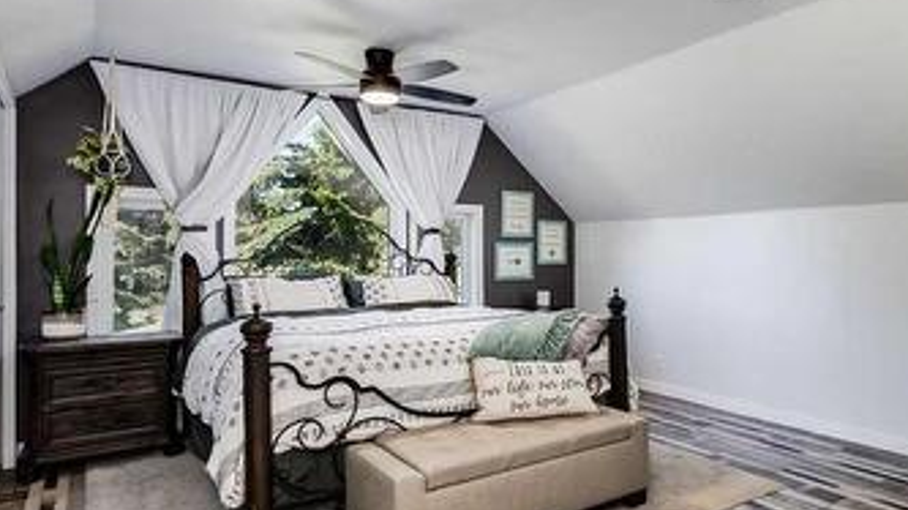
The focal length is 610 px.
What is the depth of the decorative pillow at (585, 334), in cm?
340.2
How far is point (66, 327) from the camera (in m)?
3.54
